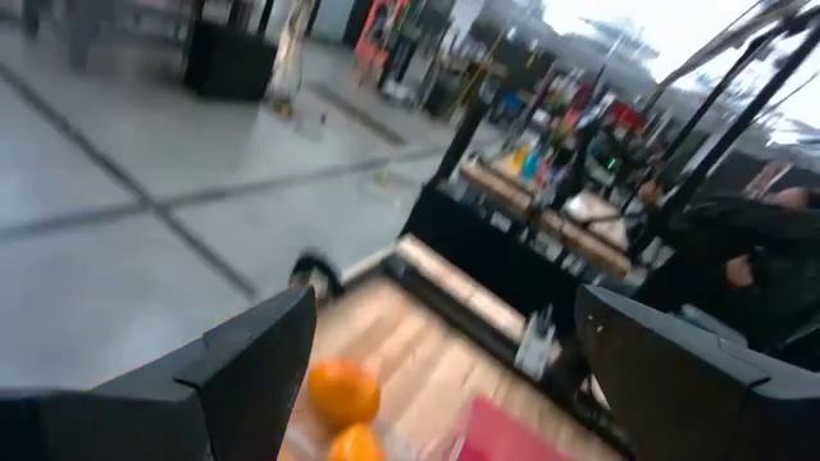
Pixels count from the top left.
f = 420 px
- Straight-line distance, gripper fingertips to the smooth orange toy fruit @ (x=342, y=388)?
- roughly 0.388 m
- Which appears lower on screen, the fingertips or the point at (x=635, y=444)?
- the point at (x=635, y=444)
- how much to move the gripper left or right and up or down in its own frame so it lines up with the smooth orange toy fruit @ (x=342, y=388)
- left 0.088 m, then down 0.260 m
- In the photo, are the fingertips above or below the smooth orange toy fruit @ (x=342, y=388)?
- above
